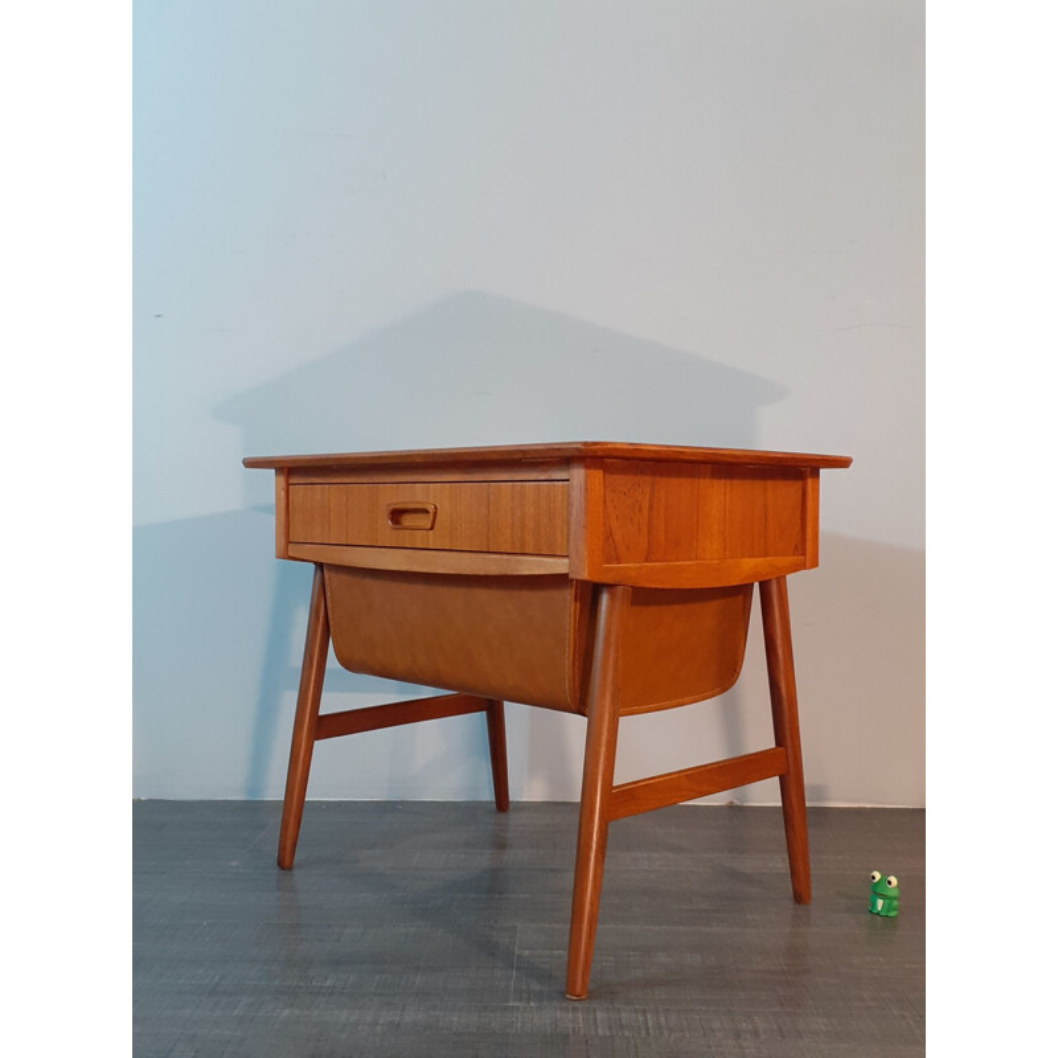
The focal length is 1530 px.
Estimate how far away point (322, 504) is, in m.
1.673
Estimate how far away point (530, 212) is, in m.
1.973
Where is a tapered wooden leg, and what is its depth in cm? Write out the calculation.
Location: (594, 795)
Opposite edges: (578, 997), (610, 585)
Size in the image = √((610 - 578)² + (997 - 585)²) = 413 px
Physical size ≈ 38.0 cm
Depth = focal length × physical size / size in the image = 1530 × 38.0 / 413 = 140.8 cm
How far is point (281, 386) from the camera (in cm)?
201.4
